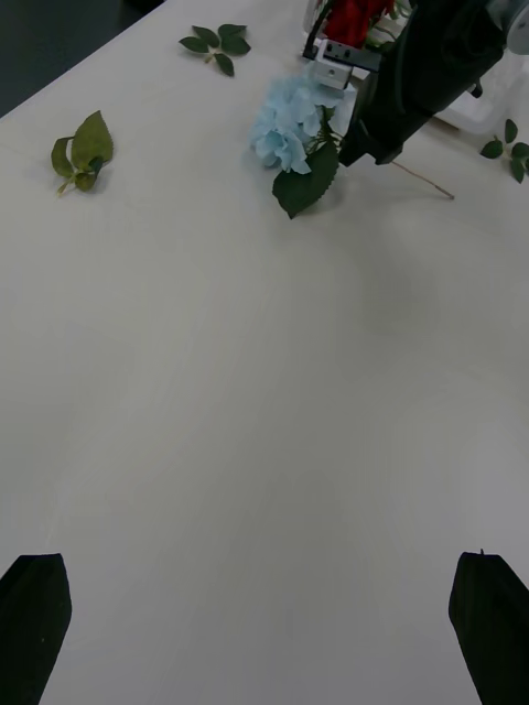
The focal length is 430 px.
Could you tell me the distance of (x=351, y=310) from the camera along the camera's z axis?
0.483 meters

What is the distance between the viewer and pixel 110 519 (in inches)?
12.85

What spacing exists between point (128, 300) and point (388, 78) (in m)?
0.341

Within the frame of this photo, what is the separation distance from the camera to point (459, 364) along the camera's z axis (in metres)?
0.487

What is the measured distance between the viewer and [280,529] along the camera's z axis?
0.354 meters

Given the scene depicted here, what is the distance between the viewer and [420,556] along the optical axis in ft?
1.222

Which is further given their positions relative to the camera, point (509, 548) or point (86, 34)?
point (86, 34)

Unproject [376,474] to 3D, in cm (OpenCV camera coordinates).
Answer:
(10.5, 11.2, 39.8)

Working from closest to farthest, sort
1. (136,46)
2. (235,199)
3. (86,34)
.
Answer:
1. (235,199)
2. (136,46)
3. (86,34)

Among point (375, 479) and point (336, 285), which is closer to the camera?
point (375, 479)

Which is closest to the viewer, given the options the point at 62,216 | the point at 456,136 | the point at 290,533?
the point at 290,533

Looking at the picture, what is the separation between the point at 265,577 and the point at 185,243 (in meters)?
0.334

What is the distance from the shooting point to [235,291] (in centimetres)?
45.5

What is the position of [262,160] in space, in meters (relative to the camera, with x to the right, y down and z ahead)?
(0.001, -0.245, 0.546)

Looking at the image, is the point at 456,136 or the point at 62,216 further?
the point at 456,136

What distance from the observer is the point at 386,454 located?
41.1 cm

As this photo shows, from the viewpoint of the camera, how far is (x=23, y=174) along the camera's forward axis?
18.00 inches

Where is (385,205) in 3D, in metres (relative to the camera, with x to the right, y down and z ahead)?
(0.167, -0.201, 0.587)

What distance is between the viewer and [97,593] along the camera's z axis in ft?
0.993

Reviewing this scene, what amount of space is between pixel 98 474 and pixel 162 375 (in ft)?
0.327

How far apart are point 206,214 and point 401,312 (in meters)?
0.252

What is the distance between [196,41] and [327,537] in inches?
27.95

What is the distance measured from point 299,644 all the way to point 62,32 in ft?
7.620
